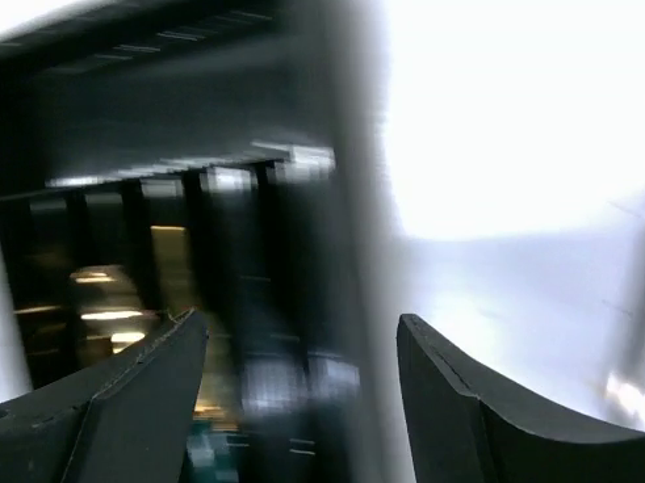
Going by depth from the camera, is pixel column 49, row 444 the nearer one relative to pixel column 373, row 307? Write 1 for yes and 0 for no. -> 1
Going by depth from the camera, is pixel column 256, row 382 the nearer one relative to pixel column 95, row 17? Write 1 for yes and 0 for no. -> 0
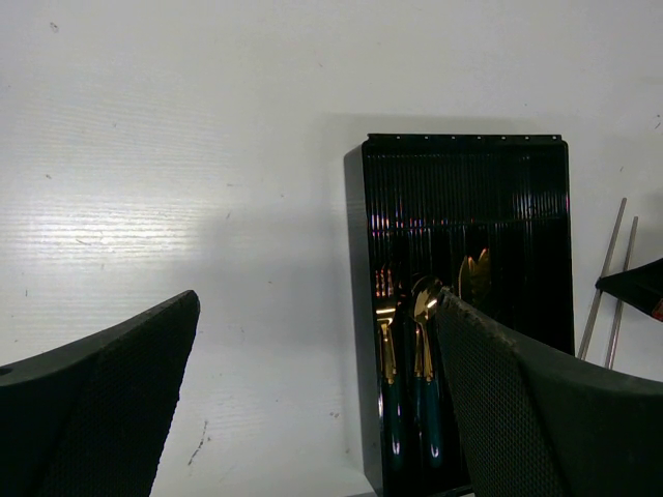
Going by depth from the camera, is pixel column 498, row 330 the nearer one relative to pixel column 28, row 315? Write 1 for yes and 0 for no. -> 1
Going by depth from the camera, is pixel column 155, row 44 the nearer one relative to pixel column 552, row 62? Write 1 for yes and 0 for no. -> 1
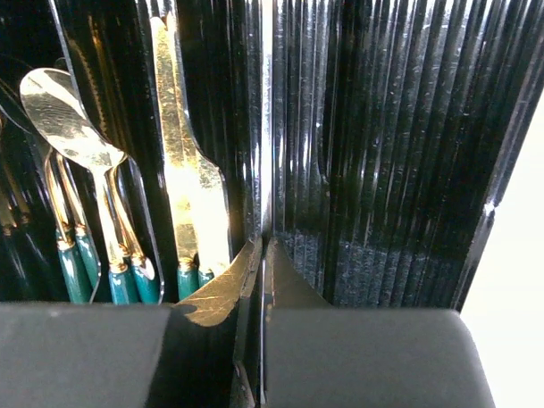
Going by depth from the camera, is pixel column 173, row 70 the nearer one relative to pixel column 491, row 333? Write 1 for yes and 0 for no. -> 1
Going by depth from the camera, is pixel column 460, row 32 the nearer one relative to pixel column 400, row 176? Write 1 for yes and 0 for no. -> 1
